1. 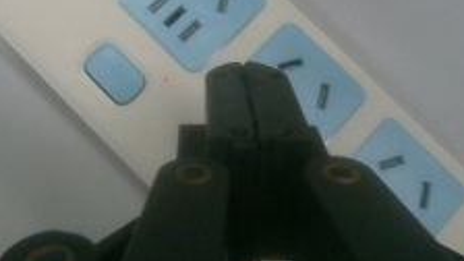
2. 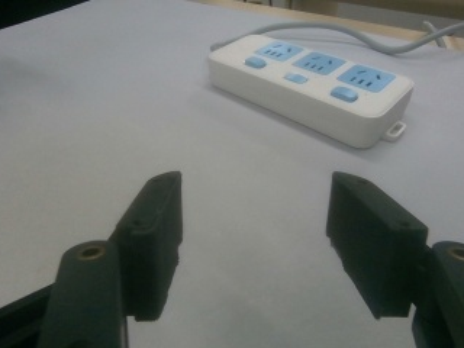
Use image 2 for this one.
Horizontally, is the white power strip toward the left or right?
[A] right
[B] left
A
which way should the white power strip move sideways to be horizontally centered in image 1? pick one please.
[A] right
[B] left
A
